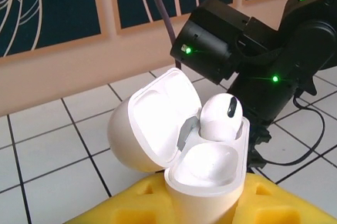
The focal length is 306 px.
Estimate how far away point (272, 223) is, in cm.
7.1
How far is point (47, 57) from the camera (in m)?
0.582
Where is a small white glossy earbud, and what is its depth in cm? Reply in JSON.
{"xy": [219, 117], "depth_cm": 10.3}
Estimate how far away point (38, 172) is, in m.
0.451
